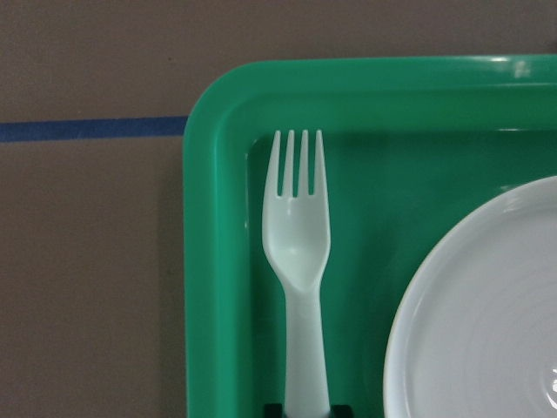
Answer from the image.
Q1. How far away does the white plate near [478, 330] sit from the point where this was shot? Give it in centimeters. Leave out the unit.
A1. 18.2

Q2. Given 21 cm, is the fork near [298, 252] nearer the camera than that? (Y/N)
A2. Y.

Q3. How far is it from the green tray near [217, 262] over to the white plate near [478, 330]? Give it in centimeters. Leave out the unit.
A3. 12.0

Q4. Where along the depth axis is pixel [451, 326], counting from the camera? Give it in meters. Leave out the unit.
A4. 0.182

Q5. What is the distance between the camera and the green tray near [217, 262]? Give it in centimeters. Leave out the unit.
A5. 16.7

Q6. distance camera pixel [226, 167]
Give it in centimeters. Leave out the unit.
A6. 17.7

